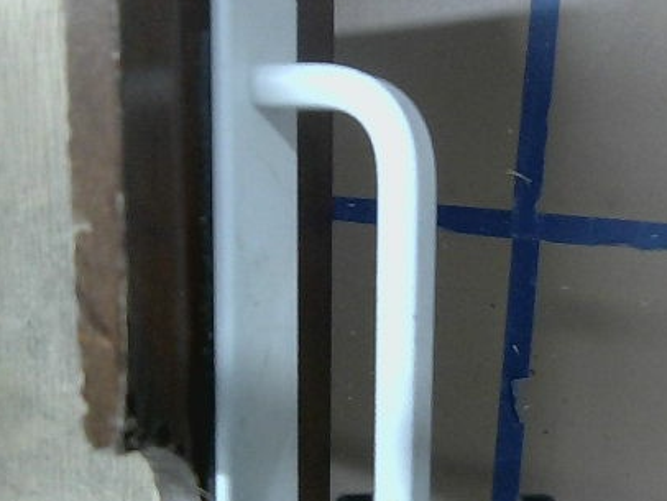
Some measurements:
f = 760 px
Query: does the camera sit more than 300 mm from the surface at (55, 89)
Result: no
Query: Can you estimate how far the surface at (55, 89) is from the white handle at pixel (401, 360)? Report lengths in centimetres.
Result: 11.7 cm
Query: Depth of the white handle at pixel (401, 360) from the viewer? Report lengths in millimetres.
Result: 135 mm
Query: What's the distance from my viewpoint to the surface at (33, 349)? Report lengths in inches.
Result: 8.1 in
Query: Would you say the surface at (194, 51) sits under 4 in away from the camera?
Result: no
